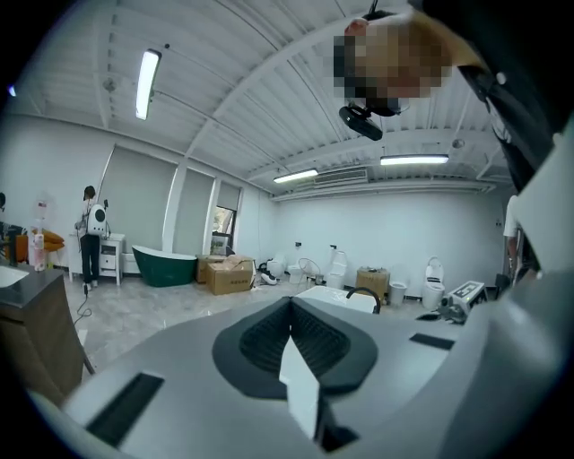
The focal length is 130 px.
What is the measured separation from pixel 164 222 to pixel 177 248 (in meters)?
0.655

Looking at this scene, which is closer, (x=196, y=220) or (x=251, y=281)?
(x=251, y=281)

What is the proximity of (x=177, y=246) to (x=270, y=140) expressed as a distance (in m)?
3.039

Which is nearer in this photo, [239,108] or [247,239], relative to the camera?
[239,108]

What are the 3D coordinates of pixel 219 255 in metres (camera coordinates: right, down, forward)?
(-1.964, 0.742, 3.658)

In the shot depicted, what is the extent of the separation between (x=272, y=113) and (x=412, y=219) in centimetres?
350.8

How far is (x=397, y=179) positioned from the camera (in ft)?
8.876

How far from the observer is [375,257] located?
2.898 m

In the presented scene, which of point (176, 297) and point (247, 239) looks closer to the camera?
point (176, 297)

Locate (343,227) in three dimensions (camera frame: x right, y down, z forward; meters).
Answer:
(1.509, -0.062, 3.489)

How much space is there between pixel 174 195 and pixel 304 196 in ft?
11.208

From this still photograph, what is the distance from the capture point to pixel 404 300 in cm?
222.1

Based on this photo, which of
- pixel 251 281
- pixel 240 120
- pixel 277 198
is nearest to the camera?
pixel 240 120

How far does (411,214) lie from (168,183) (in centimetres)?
558.8

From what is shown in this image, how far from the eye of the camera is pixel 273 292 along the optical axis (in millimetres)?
2647

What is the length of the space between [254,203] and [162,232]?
2.662 m

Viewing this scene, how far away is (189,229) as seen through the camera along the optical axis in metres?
2.841

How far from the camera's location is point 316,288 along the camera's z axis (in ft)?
5.023

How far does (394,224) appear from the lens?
8.844ft

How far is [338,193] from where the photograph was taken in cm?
363.8

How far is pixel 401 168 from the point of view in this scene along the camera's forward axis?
232.5 cm

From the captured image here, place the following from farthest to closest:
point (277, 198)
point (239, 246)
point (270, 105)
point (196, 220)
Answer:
point (277, 198) → point (239, 246) → point (196, 220) → point (270, 105)

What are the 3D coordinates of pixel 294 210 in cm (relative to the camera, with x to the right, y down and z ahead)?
(25.7, -65.5, 452.6)
